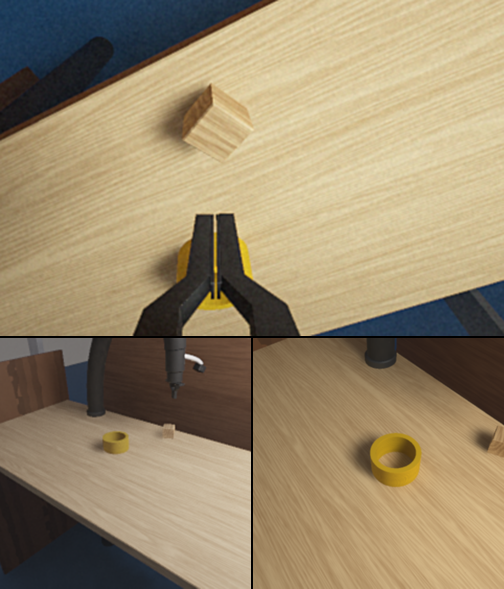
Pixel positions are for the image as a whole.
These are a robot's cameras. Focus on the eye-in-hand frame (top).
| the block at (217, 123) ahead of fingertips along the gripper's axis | 10.7 cm |
